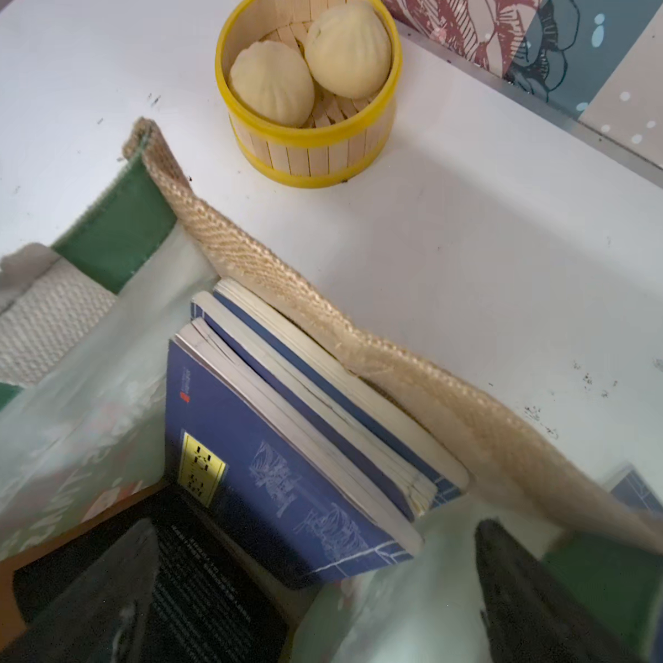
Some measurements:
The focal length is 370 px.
The camera is separated from the yellow label by 9.4 inches.
Seen from the wrist camera, the yellow label is offset from the fingertips by 3.0 inches left.
The approach-axis offset between the TCP and the navy book located at x=284, y=512 is 3.0 inches.
